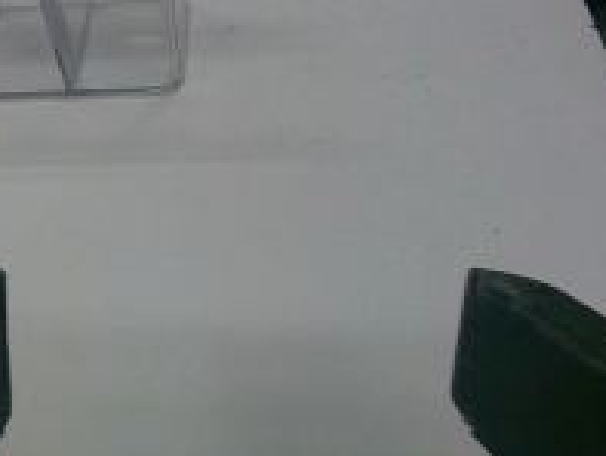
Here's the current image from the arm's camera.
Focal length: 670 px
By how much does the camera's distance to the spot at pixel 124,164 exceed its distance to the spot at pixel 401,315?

30 mm

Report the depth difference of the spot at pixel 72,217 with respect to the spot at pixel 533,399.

126 mm

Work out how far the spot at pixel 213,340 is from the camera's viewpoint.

191 mm

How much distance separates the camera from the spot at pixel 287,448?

174 mm

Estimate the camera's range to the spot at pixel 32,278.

200 mm

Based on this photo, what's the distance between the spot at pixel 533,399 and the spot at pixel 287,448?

98 mm

